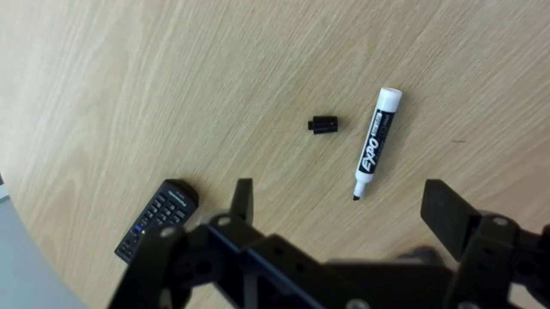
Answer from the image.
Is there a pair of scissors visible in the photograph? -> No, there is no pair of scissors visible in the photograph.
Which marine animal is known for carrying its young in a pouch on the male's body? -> The seahorse
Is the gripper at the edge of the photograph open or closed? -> The gripper is open.
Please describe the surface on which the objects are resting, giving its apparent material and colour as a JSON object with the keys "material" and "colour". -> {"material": "wood grain", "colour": "light tan"}
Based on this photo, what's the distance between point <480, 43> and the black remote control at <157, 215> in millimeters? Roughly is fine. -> 379
